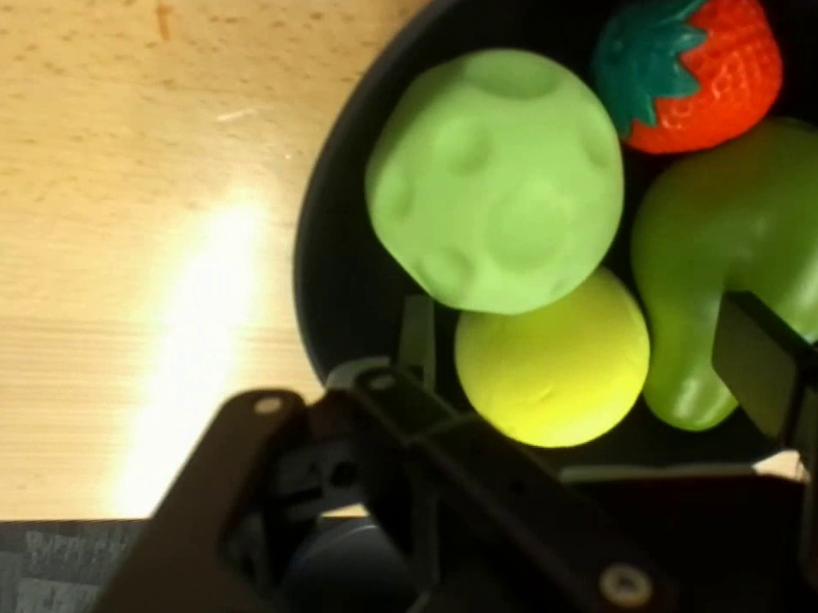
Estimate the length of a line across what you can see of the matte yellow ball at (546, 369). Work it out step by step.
True size ~ 5.4 cm
Edge pixels: (466, 396), (649, 336)
Apparent size = sqrt((649 - 466)**2 + (396 - 336)**2) = 193 px
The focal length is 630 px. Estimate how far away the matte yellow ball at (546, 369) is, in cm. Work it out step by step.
Depth = focal length * true size / apparent size = 630 * 5.4 / 193 = 17.6 cm
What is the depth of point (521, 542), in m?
0.075
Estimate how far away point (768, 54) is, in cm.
14.0
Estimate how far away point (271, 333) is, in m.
0.231
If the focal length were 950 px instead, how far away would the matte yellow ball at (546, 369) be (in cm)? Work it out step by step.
Depth = focal length * true size / apparent size = 950 * 5.4 / 193 = 26.6 cm
